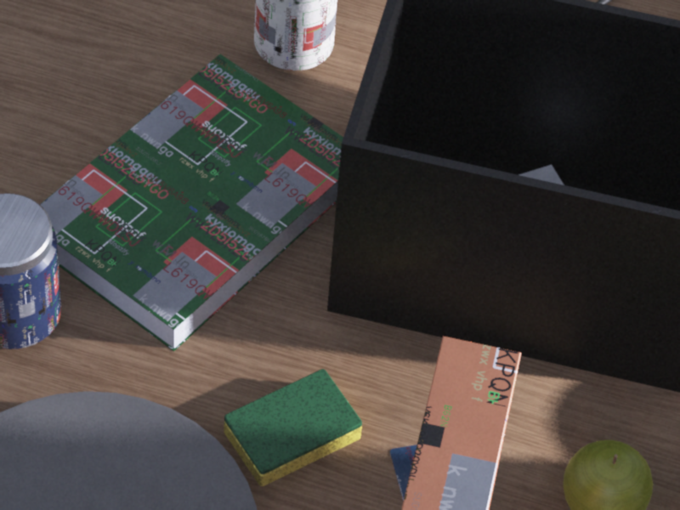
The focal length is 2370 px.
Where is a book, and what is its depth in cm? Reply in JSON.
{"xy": [195, 200], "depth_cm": 199.7}
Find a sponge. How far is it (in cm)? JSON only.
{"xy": [292, 427], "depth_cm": 187.5}
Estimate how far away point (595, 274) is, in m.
1.850
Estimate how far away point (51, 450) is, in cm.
186.9
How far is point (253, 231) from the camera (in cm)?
198.1
